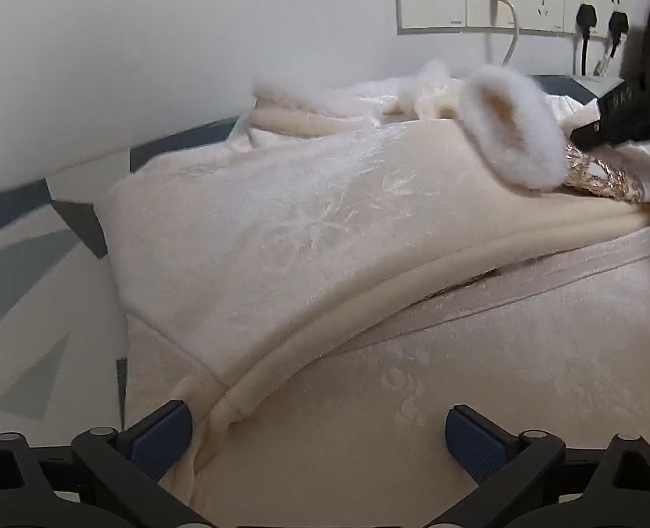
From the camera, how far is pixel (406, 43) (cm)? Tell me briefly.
The distance between the lens and pixel (406, 43) is 43.9 cm.
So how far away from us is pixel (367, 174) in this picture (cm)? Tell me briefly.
Seen from the camera, pixel (367, 174) lies at a depth of 22.9 cm.
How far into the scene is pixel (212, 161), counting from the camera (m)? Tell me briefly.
Looking through the camera, pixel (212, 161) is about 0.278 m away.
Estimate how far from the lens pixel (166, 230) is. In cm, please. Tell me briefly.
Along the camera's viewing axis, pixel (166, 230) is 22.5 cm out.
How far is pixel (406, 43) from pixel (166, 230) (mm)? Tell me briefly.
Going straight from pixel (406, 43) to pixel (166, 230) covers 362 mm.
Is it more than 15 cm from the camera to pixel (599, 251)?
Yes.
